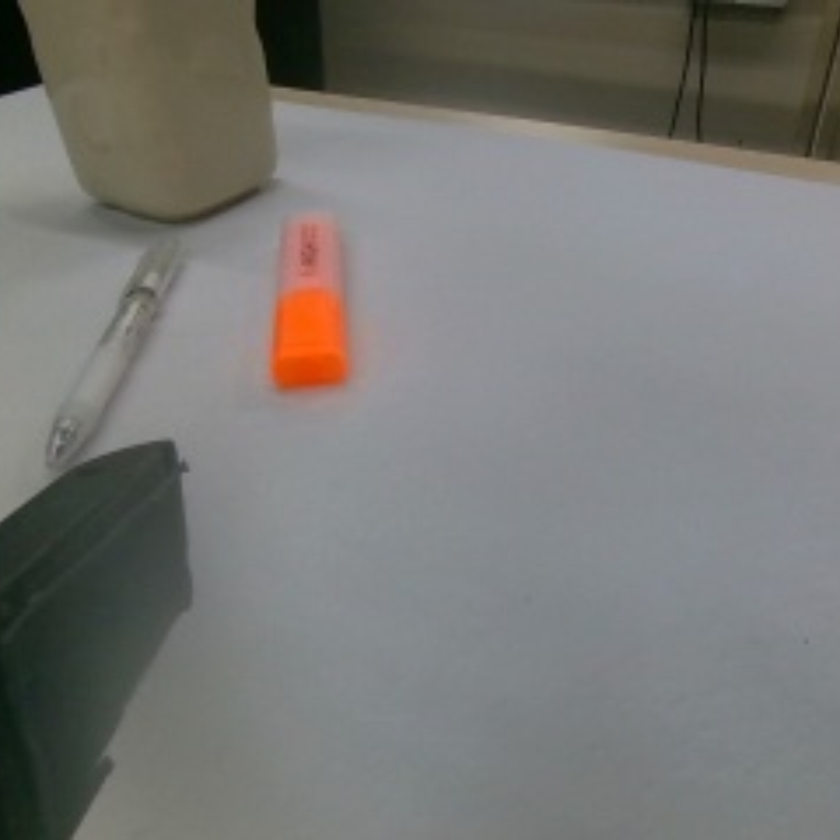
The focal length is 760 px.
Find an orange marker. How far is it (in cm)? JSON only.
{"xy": [309, 358], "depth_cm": 24.2}
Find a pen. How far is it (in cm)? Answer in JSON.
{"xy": [103, 376], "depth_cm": 24.1}
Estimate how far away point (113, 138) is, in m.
0.340
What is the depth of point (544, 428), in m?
0.228
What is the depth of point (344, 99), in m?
0.603
